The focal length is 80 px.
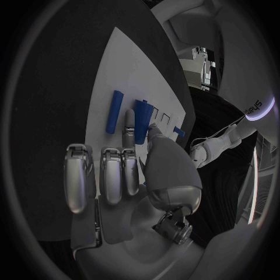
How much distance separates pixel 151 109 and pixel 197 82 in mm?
1536

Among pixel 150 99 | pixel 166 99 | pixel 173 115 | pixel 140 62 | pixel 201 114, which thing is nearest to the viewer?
pixel 140 62

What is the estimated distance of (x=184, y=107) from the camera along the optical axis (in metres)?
0.306

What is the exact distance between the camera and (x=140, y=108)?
0.391 feet

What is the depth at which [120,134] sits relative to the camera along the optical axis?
14.1 cm

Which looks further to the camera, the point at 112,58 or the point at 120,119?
the point at 120,119

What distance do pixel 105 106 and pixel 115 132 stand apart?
4.1cm

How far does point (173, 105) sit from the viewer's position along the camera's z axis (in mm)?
226

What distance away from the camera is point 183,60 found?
96.7cm

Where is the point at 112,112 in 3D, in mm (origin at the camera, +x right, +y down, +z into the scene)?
(-35, -30, 103)

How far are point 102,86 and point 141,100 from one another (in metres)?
0.075

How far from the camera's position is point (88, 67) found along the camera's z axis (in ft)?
0.237

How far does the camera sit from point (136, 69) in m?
0.110

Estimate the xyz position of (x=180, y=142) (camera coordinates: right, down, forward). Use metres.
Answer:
(0.273, 0.015, 0.457)

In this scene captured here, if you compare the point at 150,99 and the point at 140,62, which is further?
the point at 150,99

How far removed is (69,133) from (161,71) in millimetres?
198

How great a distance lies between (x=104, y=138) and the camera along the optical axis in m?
0.122
